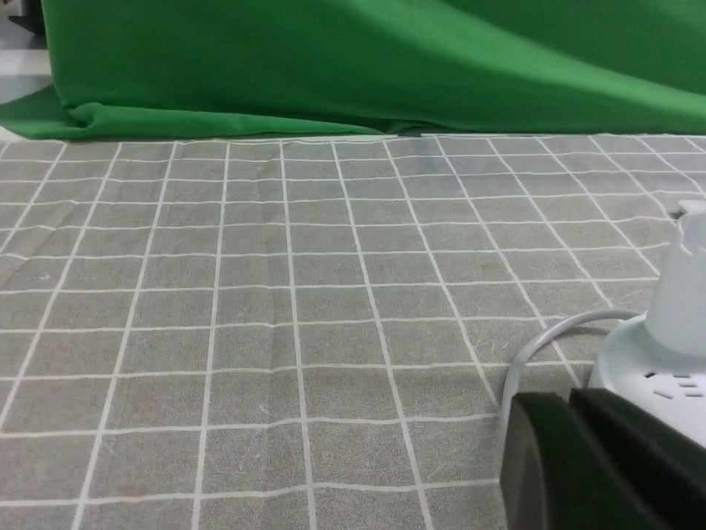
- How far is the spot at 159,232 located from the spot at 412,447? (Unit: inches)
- 10 in
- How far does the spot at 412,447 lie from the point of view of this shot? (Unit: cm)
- 32 cm
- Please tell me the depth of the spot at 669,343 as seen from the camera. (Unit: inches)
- 13 in
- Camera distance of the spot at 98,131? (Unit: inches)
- 24 in
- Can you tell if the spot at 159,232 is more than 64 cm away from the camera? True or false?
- false
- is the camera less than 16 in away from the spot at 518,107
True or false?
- false
